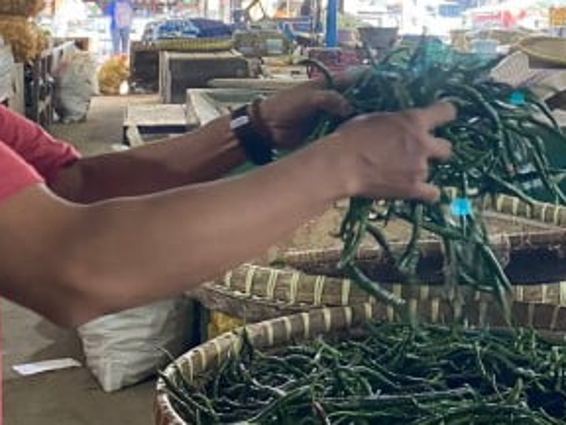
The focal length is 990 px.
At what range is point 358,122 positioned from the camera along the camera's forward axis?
49.6 inches

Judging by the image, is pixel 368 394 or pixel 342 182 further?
pixel 368 394

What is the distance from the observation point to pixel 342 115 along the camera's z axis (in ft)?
5.59

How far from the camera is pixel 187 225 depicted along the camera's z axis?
1.12 metres

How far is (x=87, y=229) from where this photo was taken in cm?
109

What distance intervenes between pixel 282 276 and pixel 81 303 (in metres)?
1.34

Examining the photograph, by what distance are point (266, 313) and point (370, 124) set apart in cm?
127

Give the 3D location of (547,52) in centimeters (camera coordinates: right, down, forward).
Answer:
(200, -121, 728)

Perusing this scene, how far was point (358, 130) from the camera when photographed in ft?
4.08

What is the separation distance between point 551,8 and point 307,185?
18.1m

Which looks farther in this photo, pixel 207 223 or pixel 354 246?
pixel 354 246

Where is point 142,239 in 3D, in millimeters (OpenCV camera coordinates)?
(-148, 27, 1100)

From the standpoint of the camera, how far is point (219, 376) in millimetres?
1706

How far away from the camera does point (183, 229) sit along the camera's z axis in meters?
1.11

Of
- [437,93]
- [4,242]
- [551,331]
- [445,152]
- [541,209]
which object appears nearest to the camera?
[4,242]

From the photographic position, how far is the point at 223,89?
21.9 ft

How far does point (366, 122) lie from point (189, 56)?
921 centimetres

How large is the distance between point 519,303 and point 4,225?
45.0 inches

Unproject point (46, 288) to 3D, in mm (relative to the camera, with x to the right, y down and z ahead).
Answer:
(-245, 78, 1092)

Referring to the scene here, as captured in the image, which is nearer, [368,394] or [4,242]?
[4,242]

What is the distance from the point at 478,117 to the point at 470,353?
415 millimetres

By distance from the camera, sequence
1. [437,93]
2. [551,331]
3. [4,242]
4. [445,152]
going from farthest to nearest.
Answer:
[551,331] → [437,93] → [445,152] → [4,242]

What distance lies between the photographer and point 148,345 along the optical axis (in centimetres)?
431
